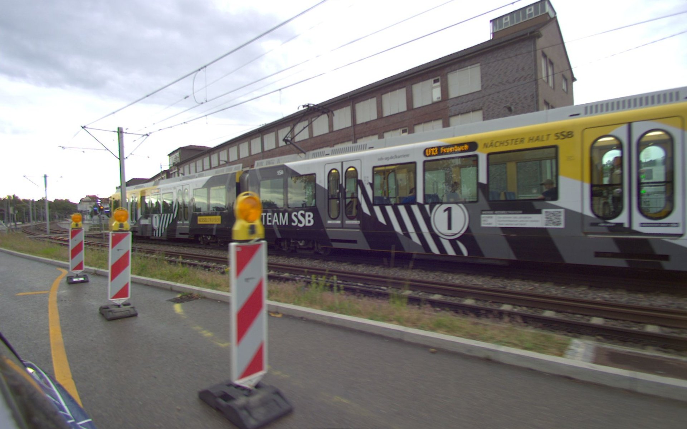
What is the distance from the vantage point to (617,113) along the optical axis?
694 centimetres

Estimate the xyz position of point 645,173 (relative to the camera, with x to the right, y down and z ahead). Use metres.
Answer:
(5.74, -0.73, 6.68)

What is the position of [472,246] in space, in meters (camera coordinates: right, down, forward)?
(3.31, 0.79, 8.83)

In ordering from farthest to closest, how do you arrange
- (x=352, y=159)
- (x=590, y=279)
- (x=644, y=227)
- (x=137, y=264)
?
(x=352, y=159) > (x=137, y=264) > (x=590, y=279) > (x=644, y=227)

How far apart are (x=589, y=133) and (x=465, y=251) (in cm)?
361

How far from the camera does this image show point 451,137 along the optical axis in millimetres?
9122

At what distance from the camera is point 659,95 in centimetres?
697

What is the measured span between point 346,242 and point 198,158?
246ft

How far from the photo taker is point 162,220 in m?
20.6

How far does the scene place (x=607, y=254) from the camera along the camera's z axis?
7.09m

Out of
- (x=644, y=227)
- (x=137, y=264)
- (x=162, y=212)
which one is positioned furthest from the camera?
(x=162, y=212)

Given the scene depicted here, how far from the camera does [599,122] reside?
23.4ft

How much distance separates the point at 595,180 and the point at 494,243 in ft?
7.83

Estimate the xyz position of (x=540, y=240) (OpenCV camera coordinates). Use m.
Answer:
(4.43, 0.58, 7.84)

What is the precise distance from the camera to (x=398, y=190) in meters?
12.7

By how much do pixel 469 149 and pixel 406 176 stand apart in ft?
12.7

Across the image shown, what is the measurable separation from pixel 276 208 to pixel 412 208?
577 cm

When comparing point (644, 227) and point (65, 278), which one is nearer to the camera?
point (644, 227)

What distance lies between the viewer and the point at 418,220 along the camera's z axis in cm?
967

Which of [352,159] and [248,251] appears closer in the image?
[352,159]

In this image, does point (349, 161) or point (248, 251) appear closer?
point (349, 161)

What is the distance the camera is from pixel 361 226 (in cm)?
1100

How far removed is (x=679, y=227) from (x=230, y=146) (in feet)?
220
